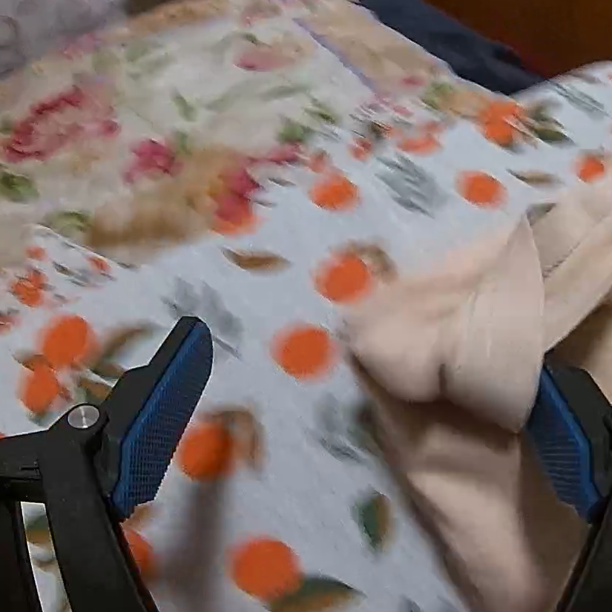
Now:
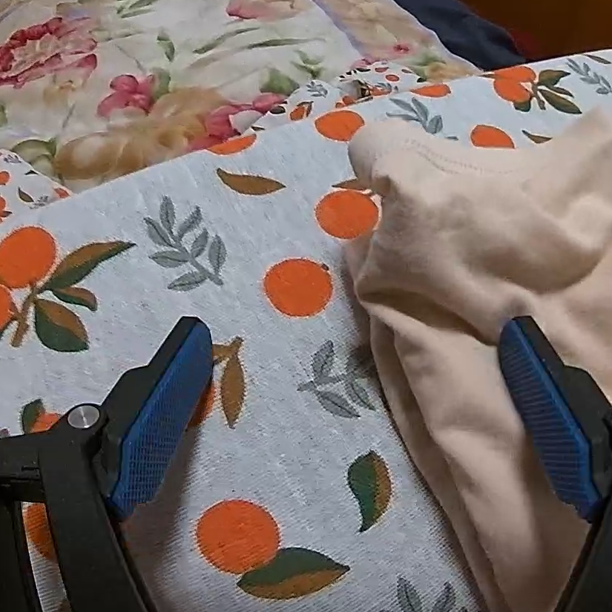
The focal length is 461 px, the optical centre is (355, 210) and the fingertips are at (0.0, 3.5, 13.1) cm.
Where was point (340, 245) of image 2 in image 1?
[341, 310]
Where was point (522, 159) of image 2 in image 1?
[511, 199]
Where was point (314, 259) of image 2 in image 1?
[318, 326]
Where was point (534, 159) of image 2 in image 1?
[524, 197]
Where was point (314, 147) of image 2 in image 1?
[311, 218]
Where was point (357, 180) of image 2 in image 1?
[353, 245]
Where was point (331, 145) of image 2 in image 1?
[327, 214]
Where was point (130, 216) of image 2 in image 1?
[154, 299]
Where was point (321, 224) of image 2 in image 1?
[323, 292]
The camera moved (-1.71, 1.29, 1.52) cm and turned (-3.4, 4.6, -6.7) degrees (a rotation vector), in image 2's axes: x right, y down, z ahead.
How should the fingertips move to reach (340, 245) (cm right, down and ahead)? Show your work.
Same point in image 1: (341, 310)
Lens distortion: small
Corrected for the turn = (341, 310) rotated by (3.4, -4.6, 6.7) degrees = (294, 278)
Shift in x = 294 - 340 = -46 px
Pixels from centre = 294 - 355 = -61 px
Depth = (focal length · move right - pixels from centre · move ahead) / shift = (461 · (-1.71) - (-61) · 1.52) / (-46) = (-788.31 - (-92.72)) / (-46) = -695.59 / (-46) = 15.1 cm
Right of the camera = (x - centre x) · depth / focal length = (340 - 355) · 15.1 / 461 = -0.5 cm
Down from the camera = (y - centre y) · depth / focal length = (245 - 210) · 15.1 / 461 = 1.1 cm
From the fingertips = (right, down, depth) - fingertips = (-0.5, 1.1, 15.1) - (0.0, 3.5, 13.1) = (-0.5, -2.4, 2.0) cm
Between the fingers? no
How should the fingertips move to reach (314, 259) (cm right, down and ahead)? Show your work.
Same point in image 1: (318, 326)
Lens distortion: small
Corrected for the turn = (318, 326) rotated by (3.4, -4.6, 6.7) degrees = (269, 291)
Shift in x = 269 - 314 = -45 px
Pixels from centre = 269 - 355 = -86 px
Depth = (focal length · move right - pixels from centre · move ahead) / shift = (461 · (-1.71) - (-86) · 1.52) / (-45) = (-788.31 - (-130.72)) / (-45) = -657.59 / (-45) = 14.6 cm
Right of the camera = (x - centre x) · depth / focal length = (314 - 355) · 14.6 / 461 = -1.3 cm
Down from the camera = (y - centre y) · depth / focal length = (259 - 210) · 14.6 / 461 = 1.6 cm
From the fingertips = (right, down, depth) - fingertips = (-1.3, 1.6, 14.6) - (0.0, 3.5, 13.1) = (-1.3, -1.9, 1.5) cm
Between the fingers? no
